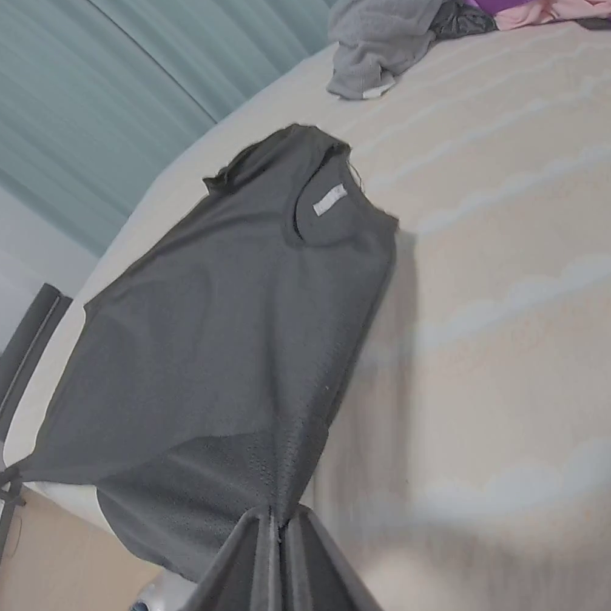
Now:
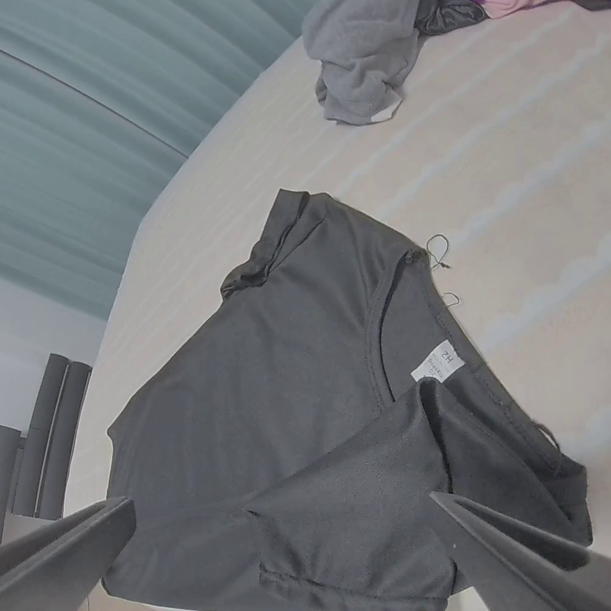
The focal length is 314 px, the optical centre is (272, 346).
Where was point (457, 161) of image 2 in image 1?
[413, 126]
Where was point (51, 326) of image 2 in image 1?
[52, 255]
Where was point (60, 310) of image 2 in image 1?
[64, 244]
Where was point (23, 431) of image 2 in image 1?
[0, 349]
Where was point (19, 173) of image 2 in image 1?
[57, 101]
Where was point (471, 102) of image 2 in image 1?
[445, 86]
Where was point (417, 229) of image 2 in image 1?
[359, 172]
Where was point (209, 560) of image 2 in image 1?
[108, 436]
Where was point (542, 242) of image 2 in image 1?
[454, 179]
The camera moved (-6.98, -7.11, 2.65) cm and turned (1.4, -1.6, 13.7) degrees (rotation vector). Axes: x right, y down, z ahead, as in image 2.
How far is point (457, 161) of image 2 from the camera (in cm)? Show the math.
In image 1: (413, 126)
Lens distortion: too large to triangulate
Depth by eye ≈ 21.7 cm
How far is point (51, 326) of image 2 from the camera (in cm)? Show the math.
In image 1: (52, 255)
Lens distortion: too large to triangulate
Depth by eye ≈ 216.5 cm
